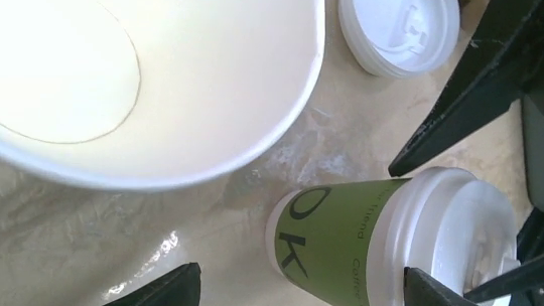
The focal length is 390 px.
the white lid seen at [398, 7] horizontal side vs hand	Right
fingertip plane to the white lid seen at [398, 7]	0.214 meters
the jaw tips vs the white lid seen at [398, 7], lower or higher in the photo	Lower
